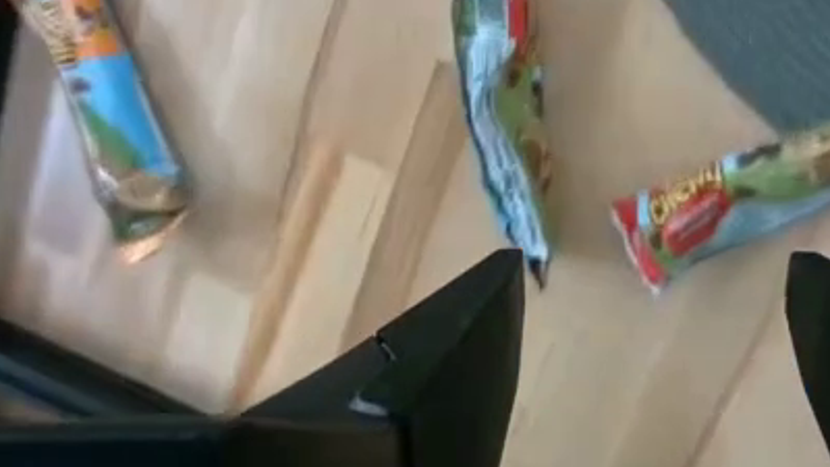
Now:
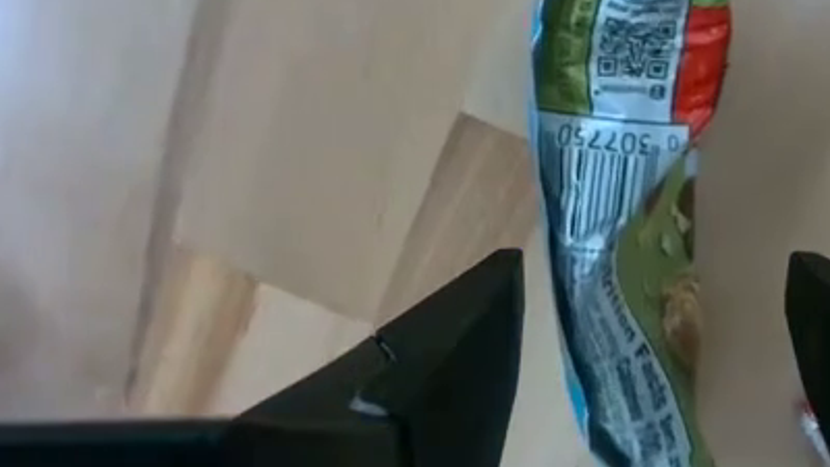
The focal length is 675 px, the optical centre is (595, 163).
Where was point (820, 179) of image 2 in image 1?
[611, 75]
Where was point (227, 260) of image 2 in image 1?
[331, 140]
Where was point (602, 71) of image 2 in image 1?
[479, 17]
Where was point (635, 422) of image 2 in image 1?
[510, 169]
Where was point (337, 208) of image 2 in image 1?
[384, 108]
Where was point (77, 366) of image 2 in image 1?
[254, 206]
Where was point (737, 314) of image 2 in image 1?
[580, 151]
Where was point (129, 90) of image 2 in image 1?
[291, 56]
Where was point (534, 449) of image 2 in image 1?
[484, 239]
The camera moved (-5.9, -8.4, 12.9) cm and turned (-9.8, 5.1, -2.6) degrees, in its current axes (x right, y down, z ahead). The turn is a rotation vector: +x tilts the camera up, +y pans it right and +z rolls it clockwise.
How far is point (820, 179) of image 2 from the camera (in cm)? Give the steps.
Match in image 1: (611, 75)
Lens distortion: small
Corrected for the turn = (611, 75) rotated by (9.8, -5.1, 2.6) degrees = (557, -47)
Parallax in x = 557 − 820 = -263 px
Pixels from centre = 557 − 595 = -38 px
Depth = (focal length × move right − pixels from centre × move ahead) ÷ parallax = (675 × (-5.9) − (-38) × 12.9) ÷ (-263) = (-3982.5 − (-490.2)) ÷ (-263) = -3492.3 ÷ (-263) = 13.3 cm
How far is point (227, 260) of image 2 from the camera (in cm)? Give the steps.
Match in image 1: (331, 140)
Lens distortion: small
Corrected for the turn = (331, 140) rotated by (9.8, -5.1, 2.6) degrees = (256, 5)
Parallax in y = 5 − 260 = -255 px
Pixels from centre = 5 − 163 = -158 px
Depth = (focal length × move down − pixels from centre × move ahead) ÷ parallax = (675 × (-8.4) − (-158) × 12.9) ÷ (-255) = (-5670 − (-2038.2)) ÷ (-255) = -3631.8 ÷ (-255) = 14.2 cm
